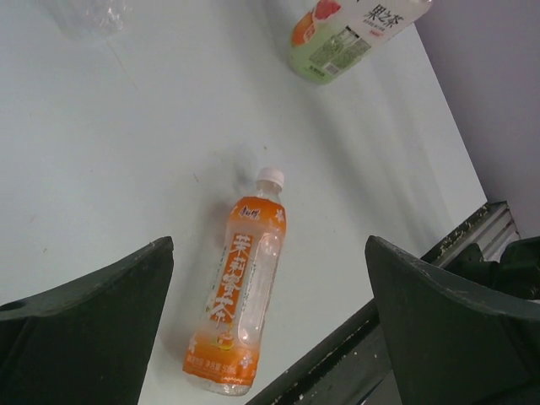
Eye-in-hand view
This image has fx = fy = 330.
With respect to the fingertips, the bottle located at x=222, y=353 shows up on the left side of the frame.
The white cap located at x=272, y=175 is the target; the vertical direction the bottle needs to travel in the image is up.
